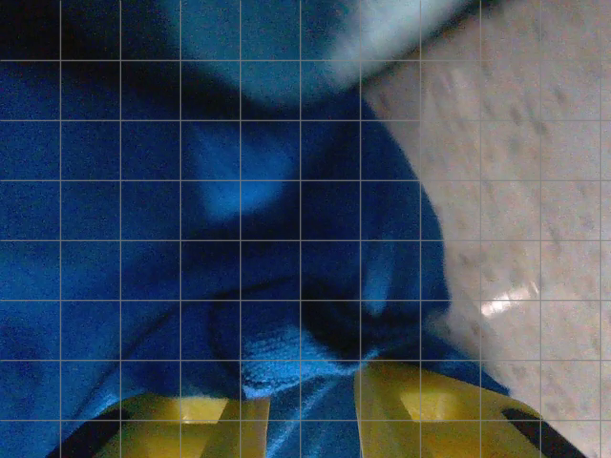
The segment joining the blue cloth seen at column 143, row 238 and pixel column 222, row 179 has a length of 22 millimetres.
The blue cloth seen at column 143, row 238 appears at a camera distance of 80 millimetres.
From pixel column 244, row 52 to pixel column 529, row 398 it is 102 millimetres.
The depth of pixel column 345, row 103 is 73 millimetres.
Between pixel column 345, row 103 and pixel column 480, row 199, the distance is 33 millimetres.
